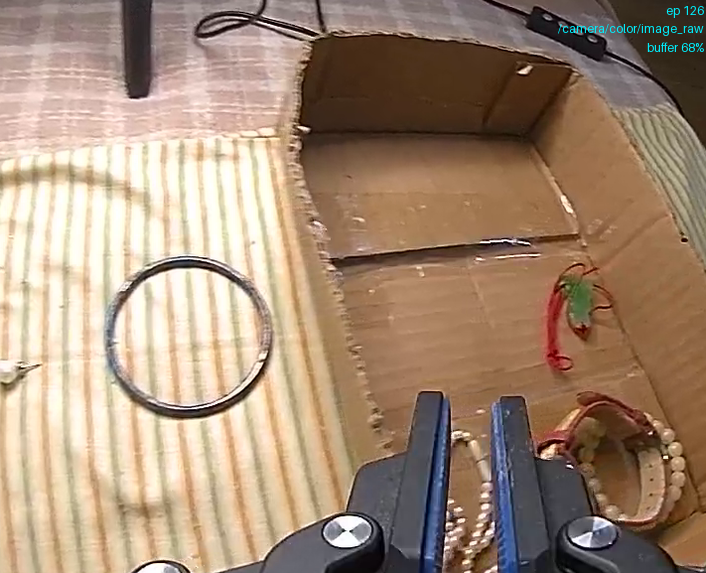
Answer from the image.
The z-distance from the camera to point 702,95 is 117.4 cm.
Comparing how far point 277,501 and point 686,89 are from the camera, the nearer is point 277,501.
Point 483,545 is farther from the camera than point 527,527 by 13.7 cm.
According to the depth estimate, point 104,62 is 31.7 cm from the camera.
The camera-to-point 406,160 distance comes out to 31.9 cm.
